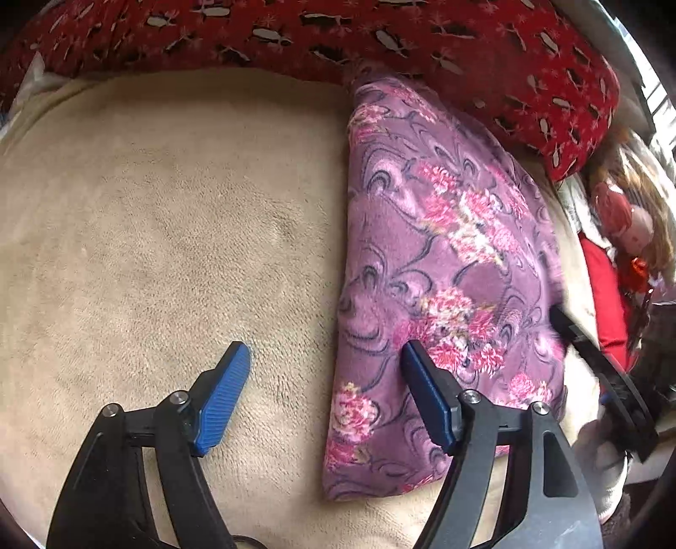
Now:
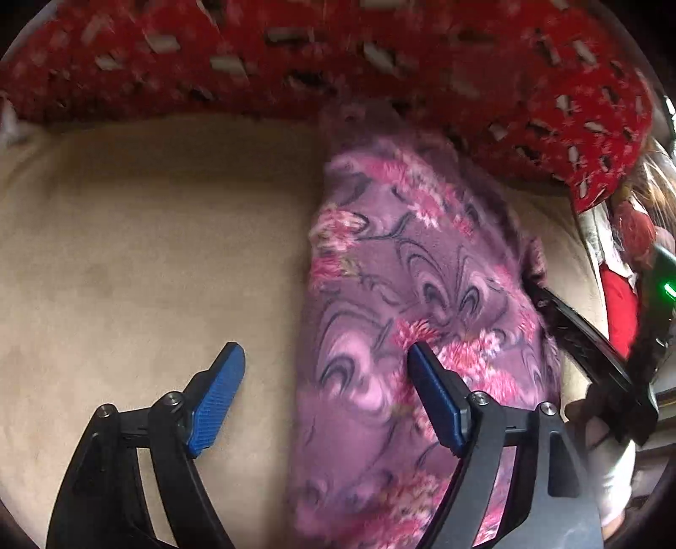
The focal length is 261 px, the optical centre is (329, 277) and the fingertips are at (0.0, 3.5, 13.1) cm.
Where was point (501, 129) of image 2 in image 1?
[481, 101]
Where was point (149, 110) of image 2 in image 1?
[187, 66]
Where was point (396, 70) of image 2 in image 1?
[400, 51]
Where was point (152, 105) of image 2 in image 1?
[190, 62]
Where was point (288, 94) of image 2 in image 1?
[313, 62]
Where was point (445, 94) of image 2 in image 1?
[437, 71]
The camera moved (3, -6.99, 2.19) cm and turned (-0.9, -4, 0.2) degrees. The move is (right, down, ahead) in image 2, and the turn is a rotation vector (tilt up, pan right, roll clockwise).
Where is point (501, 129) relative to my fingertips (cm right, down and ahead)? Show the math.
In image 1: (481, 101)
Lens distortion: too large to triangulate
Depth by eye ≈ 17.4 cm
Right of the camera ≈ 16.1 cm
Down from the camera ≈ -13.9 cm
From the fingertips = (right, down, depth) − fingertips = (16.1, -13.9, 17.4) − (0.0, 3.5, 13.1) = (16.1, -17.4, 4.3) cm
If I closed now, would that point be between the fingertips? no
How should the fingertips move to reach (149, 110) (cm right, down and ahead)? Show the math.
In image 1: (187, 66)
Lens distortion: too large to triangulate
Depth by eye ≈ 16.0 cm
Right of the camera ≈ -16.6 cm
Down from the camera ≈ -15.5 cm
From the fingertips = (right, down, depth) − fingertips = (-16.6, -15.5, 16.0) − (0.0, 3.5, 13.1) = (-16.6, -19.0, 2.9) cm
If I closed now, would that point be between the fingertips? no
